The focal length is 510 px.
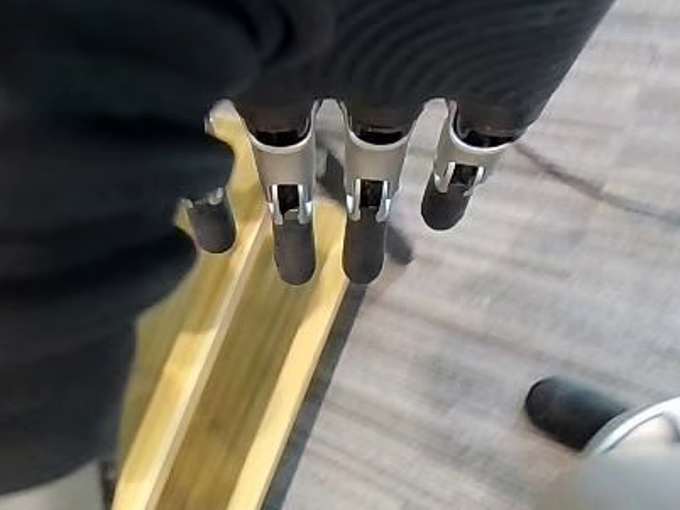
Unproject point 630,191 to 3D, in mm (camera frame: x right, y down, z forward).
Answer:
(305, -66, 543)

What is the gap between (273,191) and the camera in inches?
5.53

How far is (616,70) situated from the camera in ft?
1.912

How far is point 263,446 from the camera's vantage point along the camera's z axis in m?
0.539

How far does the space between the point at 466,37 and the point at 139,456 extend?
1.272 feet

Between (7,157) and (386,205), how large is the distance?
12.8cm

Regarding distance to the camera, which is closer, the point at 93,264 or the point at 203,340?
the point at 93,264

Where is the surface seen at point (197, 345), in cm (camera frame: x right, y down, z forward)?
(-10.9, 6.9, 38.1)

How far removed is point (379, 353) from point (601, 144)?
0.343 metres

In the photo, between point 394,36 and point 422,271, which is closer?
point 394,36

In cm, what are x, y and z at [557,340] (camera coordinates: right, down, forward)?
(23.0, 9.1, 53.7)

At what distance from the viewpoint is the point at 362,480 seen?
0.582m

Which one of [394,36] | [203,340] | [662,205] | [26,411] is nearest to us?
[26,411]

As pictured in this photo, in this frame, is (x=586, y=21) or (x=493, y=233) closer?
(x=586, y=21)

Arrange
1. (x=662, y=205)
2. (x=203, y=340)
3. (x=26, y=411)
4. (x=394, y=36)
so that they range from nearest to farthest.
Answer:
1. (x=26, y=411)
2. (x=394, y=36)
3. (x=203, y=340)
4. (x=662, y=205)

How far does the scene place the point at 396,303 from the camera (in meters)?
0.622

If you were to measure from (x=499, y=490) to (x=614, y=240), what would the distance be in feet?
0.950

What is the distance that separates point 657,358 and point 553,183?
21.3 cm

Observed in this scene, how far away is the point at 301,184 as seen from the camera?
14.0 centimetres

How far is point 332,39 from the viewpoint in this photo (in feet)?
0.223

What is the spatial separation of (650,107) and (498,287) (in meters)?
0.249

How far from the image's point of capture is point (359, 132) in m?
0.130

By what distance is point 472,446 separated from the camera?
54.5 centimetres
